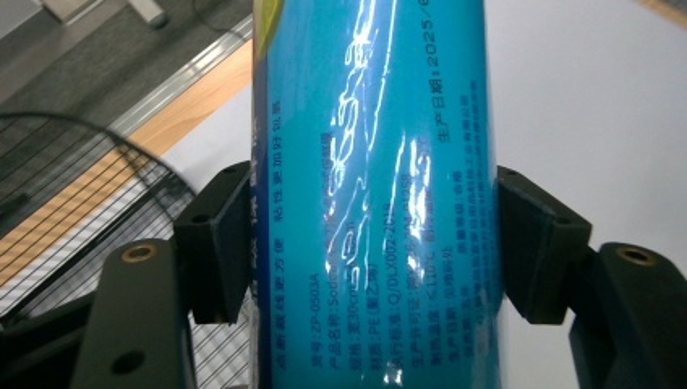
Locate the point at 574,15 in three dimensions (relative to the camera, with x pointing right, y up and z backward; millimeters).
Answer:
(232, 180, -350)

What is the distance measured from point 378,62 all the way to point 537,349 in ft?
0.915

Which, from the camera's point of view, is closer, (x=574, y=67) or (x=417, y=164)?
(x=417, y=164)

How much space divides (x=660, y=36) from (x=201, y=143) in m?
0.455

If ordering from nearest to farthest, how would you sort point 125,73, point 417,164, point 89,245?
1. point 417,164
2. point 89,245
3. point 125,73

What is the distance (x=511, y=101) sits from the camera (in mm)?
328

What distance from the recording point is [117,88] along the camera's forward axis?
48.72 inches

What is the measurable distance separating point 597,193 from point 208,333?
1.135ft

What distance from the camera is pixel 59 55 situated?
1302 mm

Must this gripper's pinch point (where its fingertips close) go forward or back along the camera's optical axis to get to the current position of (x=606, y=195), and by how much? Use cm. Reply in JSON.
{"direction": "forward", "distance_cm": 18.2}

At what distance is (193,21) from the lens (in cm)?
129.3

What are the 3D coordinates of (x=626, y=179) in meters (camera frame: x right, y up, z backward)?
(0.239, 0.013, -0.295)

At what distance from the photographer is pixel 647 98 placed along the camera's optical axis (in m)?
0.316

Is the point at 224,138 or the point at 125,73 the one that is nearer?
the point at 224,138

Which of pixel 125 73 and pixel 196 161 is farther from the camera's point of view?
pixel 125 73

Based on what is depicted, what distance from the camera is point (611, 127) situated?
0.311m

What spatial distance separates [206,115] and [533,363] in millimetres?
383

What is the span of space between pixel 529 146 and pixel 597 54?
12.2cm

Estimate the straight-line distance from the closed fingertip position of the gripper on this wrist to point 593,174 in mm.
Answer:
278

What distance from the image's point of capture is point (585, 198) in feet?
0.965

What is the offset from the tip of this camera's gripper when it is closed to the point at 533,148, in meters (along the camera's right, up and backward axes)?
(0.159, 0.043, -0.200)

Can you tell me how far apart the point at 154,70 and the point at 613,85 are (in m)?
1.346

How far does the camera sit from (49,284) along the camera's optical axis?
0.325 metres

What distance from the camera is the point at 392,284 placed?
0.223 ft

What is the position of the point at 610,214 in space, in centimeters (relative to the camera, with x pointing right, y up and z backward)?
(22.0, -1.6, -28.8)

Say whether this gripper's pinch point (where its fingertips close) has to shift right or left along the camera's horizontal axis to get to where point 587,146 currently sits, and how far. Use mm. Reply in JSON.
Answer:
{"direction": "right", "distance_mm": 205}

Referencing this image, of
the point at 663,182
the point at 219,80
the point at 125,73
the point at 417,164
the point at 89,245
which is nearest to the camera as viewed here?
the point at 417,164
